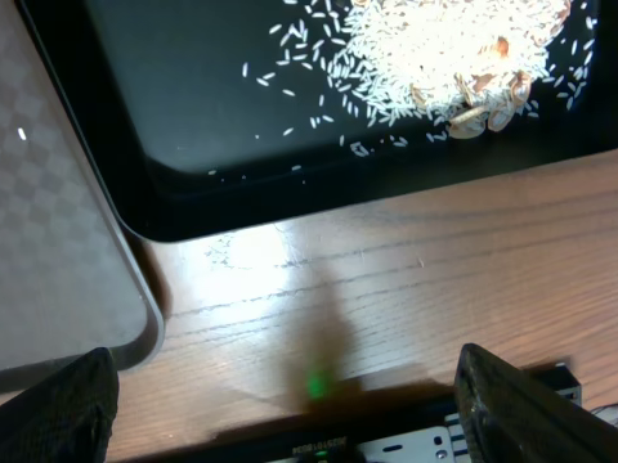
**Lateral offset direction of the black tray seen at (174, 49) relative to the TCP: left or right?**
Left

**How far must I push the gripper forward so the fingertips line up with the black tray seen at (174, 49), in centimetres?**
16.2 centimetres

